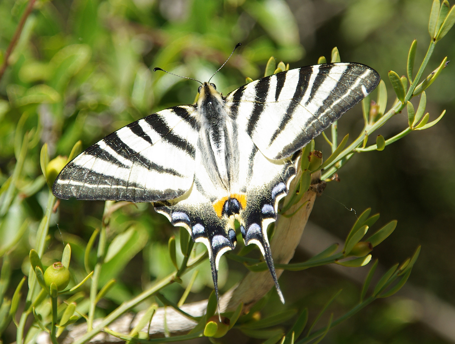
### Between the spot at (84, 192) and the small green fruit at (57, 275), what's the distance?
about 2.4 cm

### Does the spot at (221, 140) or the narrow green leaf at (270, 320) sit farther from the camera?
the spot at (221, 140)

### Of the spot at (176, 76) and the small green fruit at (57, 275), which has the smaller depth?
the small green fruit at (57, 275)

